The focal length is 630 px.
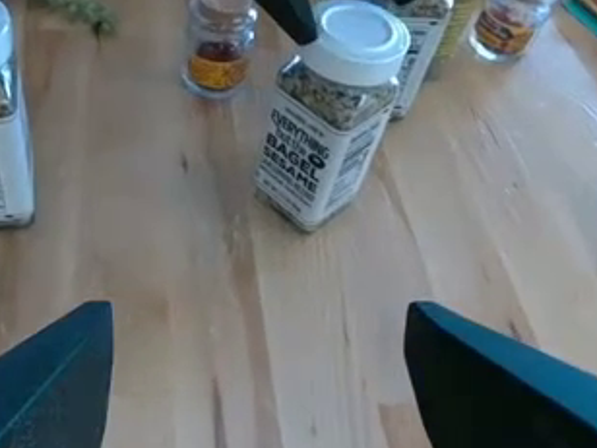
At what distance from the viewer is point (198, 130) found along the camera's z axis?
363 mm

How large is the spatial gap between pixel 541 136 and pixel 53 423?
400 millimetres

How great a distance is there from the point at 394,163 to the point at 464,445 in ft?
0.971

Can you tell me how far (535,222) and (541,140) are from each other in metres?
0.074

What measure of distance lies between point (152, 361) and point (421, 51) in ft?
0.726

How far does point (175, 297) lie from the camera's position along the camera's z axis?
0.289 metres

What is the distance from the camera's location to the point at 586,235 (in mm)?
372

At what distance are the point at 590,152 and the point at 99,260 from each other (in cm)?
30.9

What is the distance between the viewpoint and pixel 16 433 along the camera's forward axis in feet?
0.203

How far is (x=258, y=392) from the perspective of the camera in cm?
26.9

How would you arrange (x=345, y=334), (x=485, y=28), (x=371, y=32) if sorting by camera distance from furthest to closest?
(x=485, y=28) > (x=345, y=334) > (x=371, y=32)

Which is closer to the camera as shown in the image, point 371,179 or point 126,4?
point 371,179

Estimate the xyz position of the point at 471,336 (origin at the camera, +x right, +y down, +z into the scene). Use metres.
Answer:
(0.024, 0.016, 0.094)

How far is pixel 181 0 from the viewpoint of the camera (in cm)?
44.5

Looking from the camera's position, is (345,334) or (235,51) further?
(235,51)

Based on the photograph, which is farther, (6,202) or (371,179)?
(371,179)

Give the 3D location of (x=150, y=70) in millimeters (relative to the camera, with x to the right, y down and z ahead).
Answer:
(-94, -97, 389)

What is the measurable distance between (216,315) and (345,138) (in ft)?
0.323

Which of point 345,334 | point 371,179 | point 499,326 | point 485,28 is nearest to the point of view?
point 345,334

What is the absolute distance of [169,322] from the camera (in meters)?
0.280

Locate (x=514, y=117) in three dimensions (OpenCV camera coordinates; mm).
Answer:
(136, -69, 429)

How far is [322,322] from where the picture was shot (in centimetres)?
29.8

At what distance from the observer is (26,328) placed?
10.30 inches
